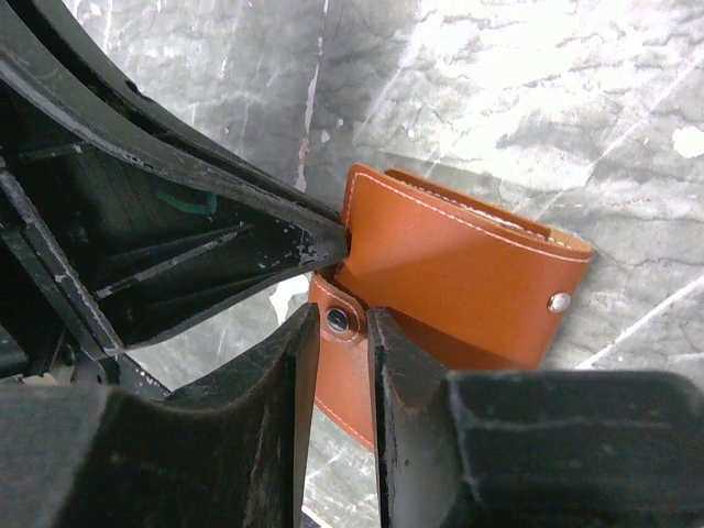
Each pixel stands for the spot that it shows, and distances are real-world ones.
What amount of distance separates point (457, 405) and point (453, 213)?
0.094m

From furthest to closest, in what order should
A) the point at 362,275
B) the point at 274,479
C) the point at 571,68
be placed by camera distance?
the point at 362,275, the point at 571,68, the point at 274,479

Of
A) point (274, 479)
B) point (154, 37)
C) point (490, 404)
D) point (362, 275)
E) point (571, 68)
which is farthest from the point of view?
point (154, 37)

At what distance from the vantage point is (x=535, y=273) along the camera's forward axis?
11.7cm

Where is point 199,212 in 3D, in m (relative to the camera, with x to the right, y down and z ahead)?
(-0.048, -0.014, 0.128)

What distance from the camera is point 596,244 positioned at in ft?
0.401

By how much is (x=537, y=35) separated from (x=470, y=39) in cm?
1.9

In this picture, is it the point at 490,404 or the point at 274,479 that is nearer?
the point at 490,404

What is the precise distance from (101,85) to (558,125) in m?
0.125

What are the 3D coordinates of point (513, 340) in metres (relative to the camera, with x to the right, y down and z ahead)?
(0.045, 0.023, 0.127)

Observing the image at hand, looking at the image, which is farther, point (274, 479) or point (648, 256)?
point (648, 256)

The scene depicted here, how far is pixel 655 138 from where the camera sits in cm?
10.8

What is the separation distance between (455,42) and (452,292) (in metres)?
0.075

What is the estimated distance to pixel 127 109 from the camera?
11.9cm

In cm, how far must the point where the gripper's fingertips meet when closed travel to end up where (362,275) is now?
1.3

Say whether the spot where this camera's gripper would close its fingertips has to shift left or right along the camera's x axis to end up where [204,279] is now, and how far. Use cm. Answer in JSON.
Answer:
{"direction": "left", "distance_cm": 4.8}

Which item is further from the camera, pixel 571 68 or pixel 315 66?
pixel 315 66

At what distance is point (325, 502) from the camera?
0.745ft

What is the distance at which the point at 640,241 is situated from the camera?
0.116m

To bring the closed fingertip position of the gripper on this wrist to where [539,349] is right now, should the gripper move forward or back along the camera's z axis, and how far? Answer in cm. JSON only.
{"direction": "back", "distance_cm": 2.3}

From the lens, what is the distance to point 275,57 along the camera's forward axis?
0.540ft

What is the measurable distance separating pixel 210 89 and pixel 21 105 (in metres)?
0.102

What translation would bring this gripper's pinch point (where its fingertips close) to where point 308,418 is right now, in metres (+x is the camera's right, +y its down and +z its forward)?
(-0.013, 0.032, -0.015)

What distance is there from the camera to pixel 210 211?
0.129m

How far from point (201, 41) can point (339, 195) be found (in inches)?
3.63

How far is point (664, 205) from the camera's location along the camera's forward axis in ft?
0.364

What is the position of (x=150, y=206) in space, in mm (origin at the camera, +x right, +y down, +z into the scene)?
(-59, -15, 122)
